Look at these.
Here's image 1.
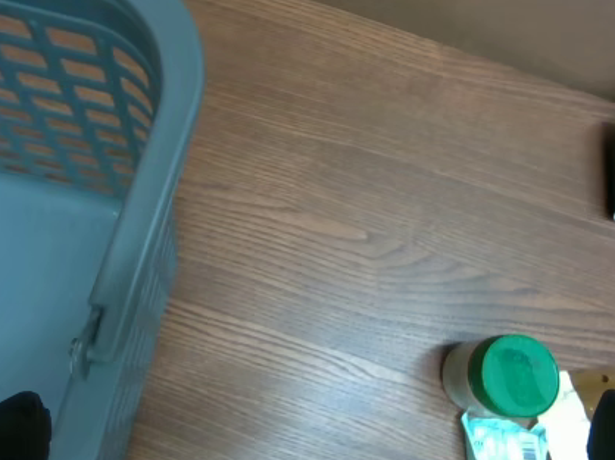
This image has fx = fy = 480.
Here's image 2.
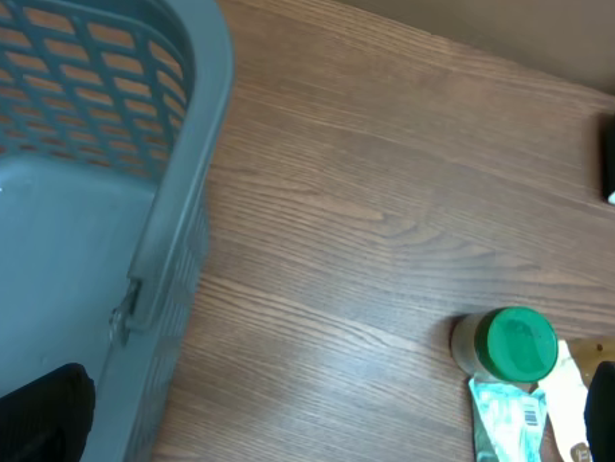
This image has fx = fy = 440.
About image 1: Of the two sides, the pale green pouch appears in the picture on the right.
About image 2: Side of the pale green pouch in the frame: right.
